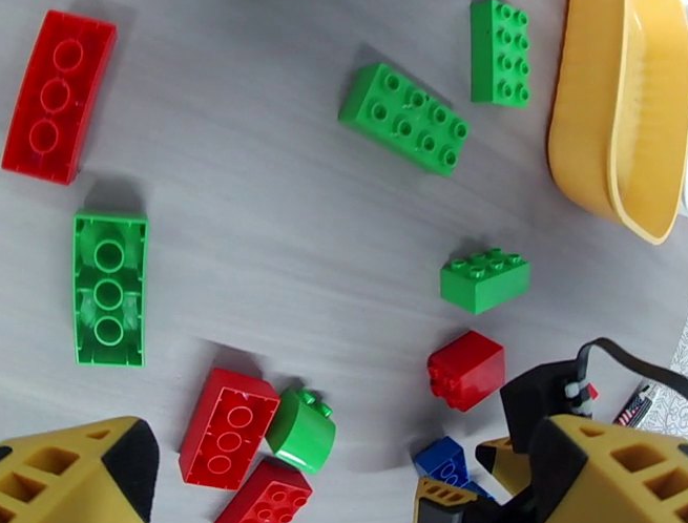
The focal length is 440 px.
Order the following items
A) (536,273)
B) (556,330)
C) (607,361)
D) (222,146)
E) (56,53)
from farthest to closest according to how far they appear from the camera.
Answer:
(607,361)
(556,330)
(536,273)
(222,146)
(56,53)

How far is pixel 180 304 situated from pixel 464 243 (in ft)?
0.56

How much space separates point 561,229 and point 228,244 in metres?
0.26

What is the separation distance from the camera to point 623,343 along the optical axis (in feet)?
1.46

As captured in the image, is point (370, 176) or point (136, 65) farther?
point (370, 176)

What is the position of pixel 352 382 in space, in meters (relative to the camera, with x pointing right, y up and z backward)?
(0.005, -0.071, -0.254)

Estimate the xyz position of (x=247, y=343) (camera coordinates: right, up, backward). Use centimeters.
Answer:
(-4.8, -4.1, -21.6)

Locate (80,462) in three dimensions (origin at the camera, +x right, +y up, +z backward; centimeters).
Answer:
(-4.9, -3.8, -6.4)

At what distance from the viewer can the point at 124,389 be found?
190 millimetres

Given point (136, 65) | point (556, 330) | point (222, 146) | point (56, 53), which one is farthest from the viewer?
point (556, 330)

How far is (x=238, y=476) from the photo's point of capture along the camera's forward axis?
208 mm

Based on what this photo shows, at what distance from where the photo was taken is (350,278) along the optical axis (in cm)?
23.5

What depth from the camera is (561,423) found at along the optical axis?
0.09m

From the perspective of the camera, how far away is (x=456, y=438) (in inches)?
12.56

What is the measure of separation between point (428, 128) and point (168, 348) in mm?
166

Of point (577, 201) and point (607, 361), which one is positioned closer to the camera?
point (577, 201)

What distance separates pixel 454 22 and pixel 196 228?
18.6cm

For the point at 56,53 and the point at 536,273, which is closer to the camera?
the point at 56,53

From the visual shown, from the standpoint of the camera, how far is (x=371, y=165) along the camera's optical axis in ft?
0.73

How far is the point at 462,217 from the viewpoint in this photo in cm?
26.3

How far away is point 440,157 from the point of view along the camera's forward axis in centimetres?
21.8

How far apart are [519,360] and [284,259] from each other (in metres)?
0.22

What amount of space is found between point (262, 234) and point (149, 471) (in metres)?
0.13
